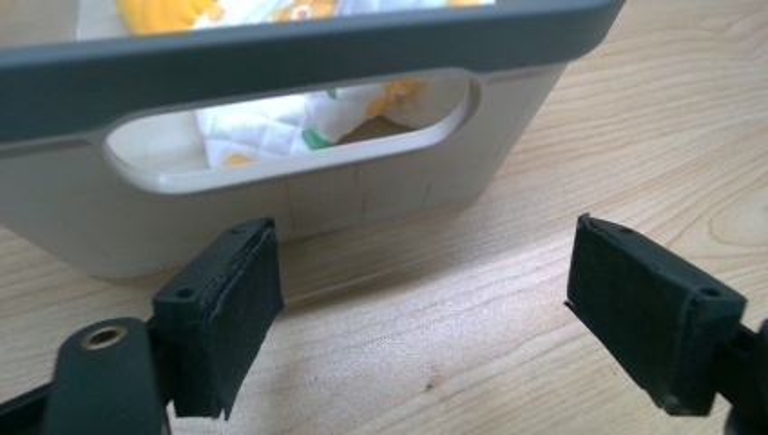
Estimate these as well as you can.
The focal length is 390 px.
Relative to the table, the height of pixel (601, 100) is 0.000 metres.
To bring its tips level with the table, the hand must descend 0.036 metres.
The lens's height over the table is 0.135 metres.
